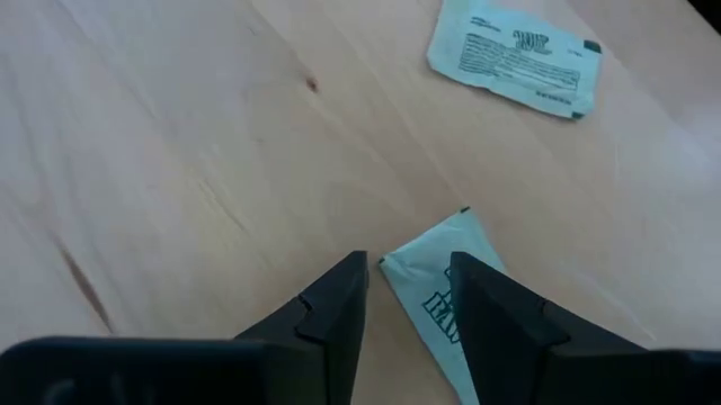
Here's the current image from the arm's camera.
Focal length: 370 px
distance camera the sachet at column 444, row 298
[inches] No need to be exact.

Roughly 4 in.

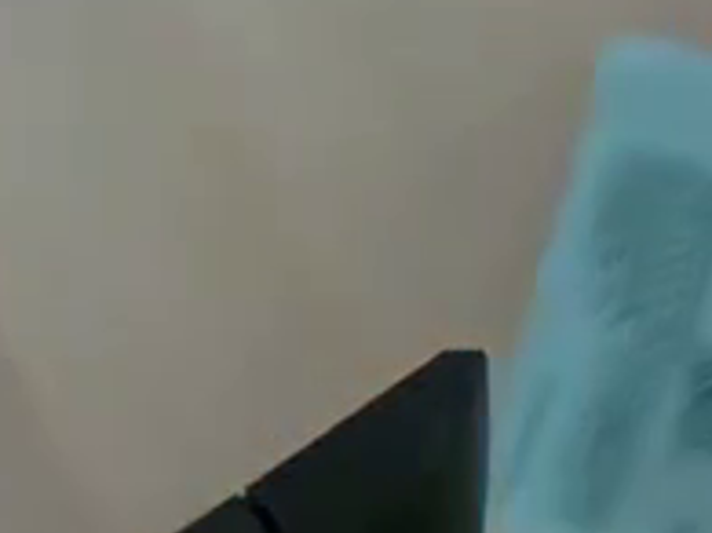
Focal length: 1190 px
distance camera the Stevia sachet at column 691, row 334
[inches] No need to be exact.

Roughly 5 in.

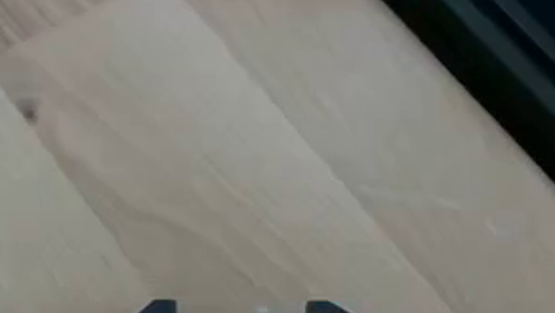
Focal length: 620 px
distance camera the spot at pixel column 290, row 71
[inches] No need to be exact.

Roughly 5 in.

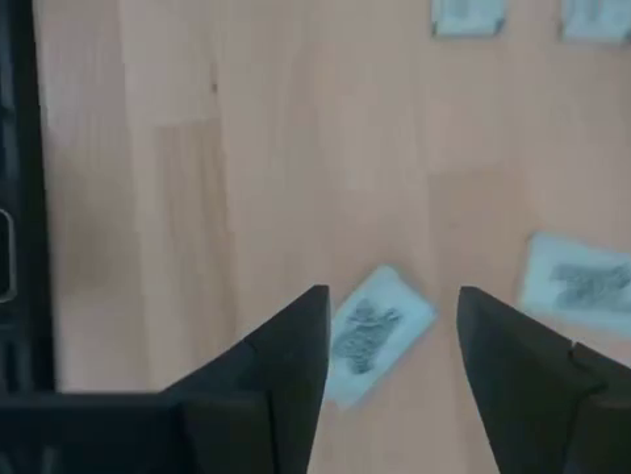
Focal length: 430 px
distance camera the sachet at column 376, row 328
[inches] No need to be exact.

Roughly 8 in.

